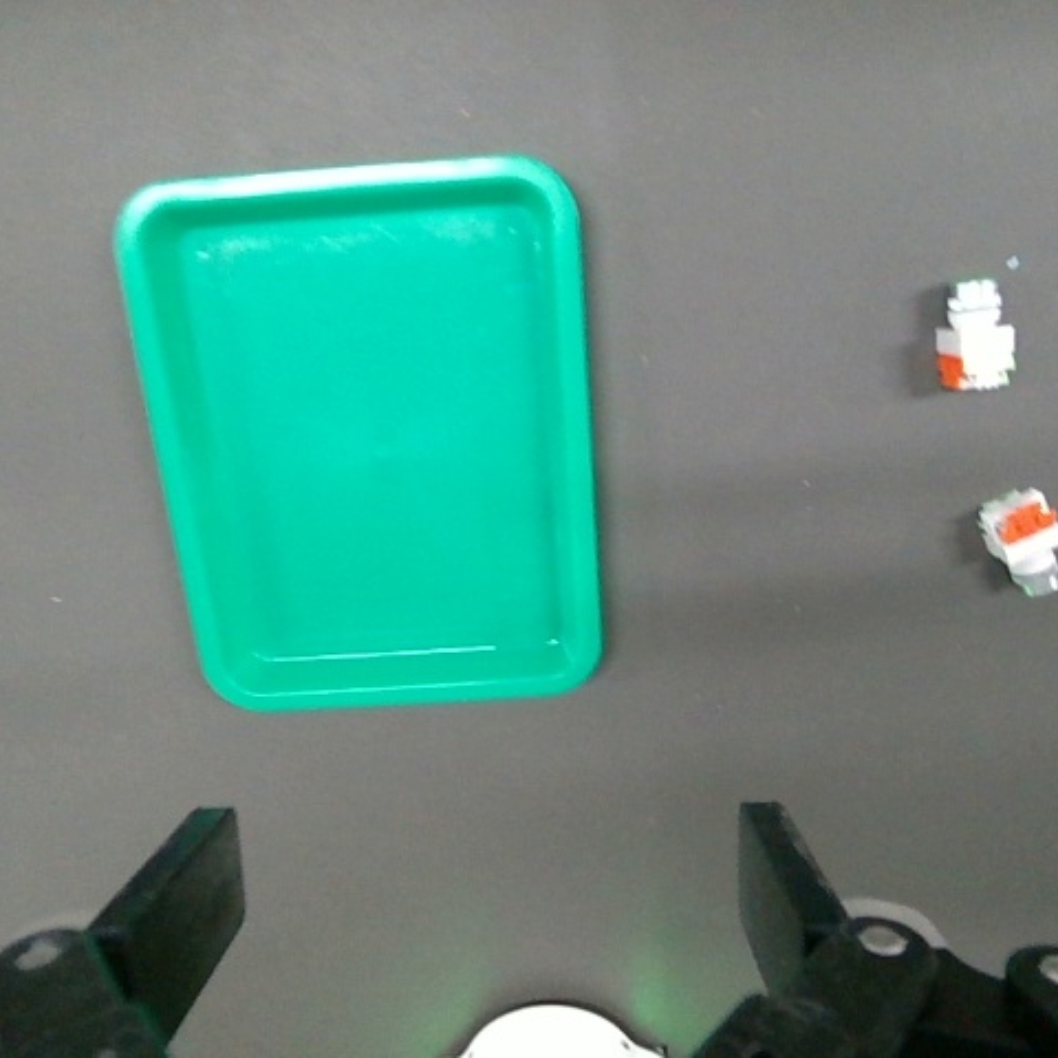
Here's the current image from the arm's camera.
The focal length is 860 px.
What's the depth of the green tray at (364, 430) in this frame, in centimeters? 54.2
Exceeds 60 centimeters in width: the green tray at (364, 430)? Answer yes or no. no
